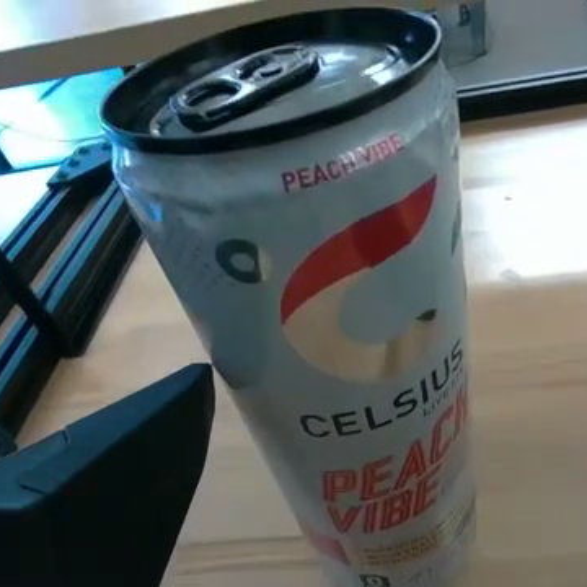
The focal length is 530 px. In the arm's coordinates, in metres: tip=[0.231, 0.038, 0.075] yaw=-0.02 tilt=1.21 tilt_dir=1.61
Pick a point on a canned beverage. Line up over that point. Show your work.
Canned beverage: at (284, 131)
Where the gripper would land: (410, 390)
Gap right in the image ≈ -0.011 m
Gap up in the image ≈ -0.004 m
Image right, in the arm's axes = (cos(yaw), sin(yaw)) = (cos(-0.02), sin(-0.02)) = (1.000, -0.020)
Image up, in the arm's axes = (-sin(yaw), cos(yaw)) = (0.020, 1.000)
Move = gap right × image right + gap up × image up = -0.011 × (1.000, -0.020) + (-0.004) × (0.020, 1.000) = (-0.011, -0.004) m
New position = tip + move = (0.231, 0.038) + (-0.011, -0.004) = (0.220, 0.034) m
Length of the move = √((-0.011)² + (-0.004)²) = 0.012 m
Already lined up (within 0.02 m)? 0.012 < 0.02, so yes
